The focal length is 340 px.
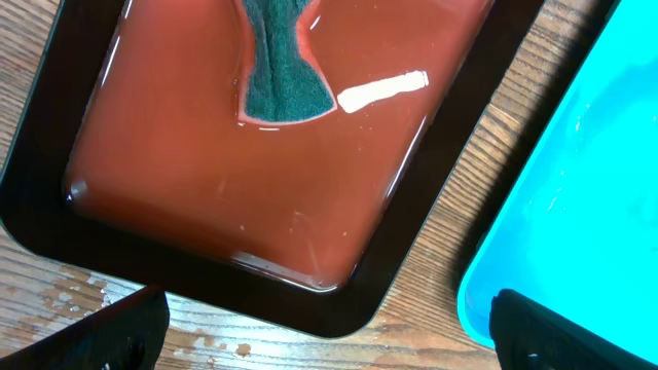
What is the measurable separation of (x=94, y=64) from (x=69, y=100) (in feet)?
0.069

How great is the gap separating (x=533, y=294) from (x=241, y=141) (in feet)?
0.816

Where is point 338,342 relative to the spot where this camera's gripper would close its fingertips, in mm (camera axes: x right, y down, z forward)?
(7, 80, 146)

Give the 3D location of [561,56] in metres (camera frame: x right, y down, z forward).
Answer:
(0.154, -0.086, 0.219)

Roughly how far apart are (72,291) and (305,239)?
0.140 m

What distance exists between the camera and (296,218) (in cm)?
20.7

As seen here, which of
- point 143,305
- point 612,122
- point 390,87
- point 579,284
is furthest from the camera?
point 579,284

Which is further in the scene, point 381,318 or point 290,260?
point 381,318

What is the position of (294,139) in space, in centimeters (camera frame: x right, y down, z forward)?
(-2.1, -2.7, 19.5)

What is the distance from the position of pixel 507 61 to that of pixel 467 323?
17.5 centimetres

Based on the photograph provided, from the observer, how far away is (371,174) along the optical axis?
0.689 feet

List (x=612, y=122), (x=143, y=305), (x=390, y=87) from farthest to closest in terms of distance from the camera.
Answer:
(x=612, y=122), (x=390, y=87), (x=143, y=305)

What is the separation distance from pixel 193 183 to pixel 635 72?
0.993 ft

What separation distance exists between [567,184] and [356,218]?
0.524 feet

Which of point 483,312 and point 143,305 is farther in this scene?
point 483,312

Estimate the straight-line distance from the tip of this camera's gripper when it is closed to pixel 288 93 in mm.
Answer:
103

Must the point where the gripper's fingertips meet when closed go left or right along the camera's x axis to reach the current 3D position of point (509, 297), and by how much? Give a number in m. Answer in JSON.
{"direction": "right", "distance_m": 0.049}

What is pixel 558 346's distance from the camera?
6.9cm

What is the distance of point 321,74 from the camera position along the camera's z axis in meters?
0.166

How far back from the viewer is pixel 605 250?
0.867 ft

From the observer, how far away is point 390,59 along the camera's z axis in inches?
7.65

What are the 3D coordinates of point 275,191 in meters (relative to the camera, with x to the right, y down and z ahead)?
(-0.033, 0.003, 0.201)

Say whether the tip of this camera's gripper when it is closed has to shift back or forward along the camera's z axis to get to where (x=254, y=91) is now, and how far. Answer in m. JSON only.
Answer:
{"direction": "forward", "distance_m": 0.063}

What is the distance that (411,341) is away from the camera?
0.255 meters

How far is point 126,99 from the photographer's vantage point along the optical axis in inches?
6.76

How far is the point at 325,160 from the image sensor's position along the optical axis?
0.202m

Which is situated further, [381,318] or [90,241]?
[381,318]
